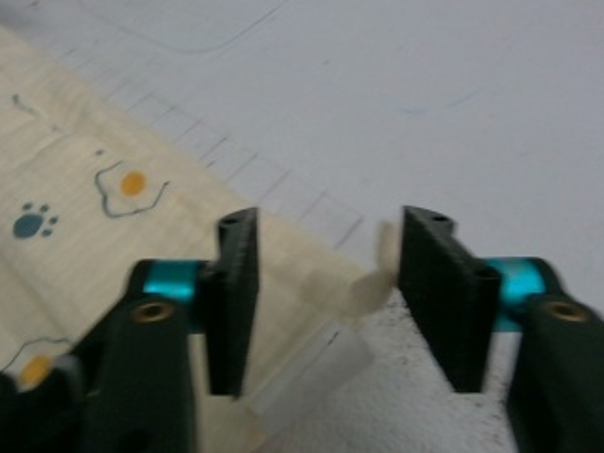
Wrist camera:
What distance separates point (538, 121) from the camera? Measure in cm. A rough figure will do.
19 centimeters
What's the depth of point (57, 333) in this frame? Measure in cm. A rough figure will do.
15 centimeters
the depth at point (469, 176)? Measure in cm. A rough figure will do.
17 centimeters
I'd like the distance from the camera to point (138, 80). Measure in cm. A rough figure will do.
23 centimeters
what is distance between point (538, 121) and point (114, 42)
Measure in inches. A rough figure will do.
10 inches
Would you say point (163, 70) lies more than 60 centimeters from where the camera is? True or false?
false
